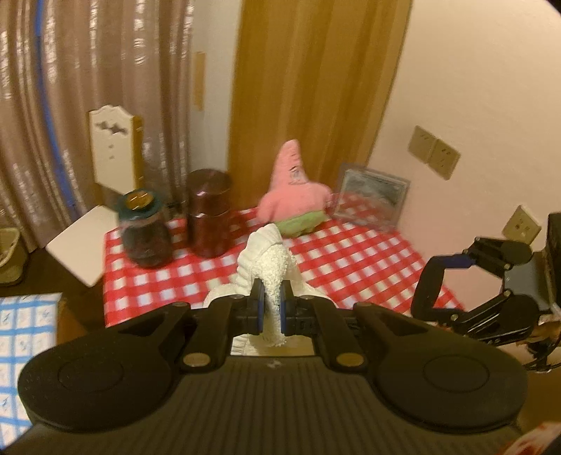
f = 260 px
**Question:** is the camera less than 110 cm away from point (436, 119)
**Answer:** yes

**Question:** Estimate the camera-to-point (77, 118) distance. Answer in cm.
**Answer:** 100.5

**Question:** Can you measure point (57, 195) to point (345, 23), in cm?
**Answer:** 163.6

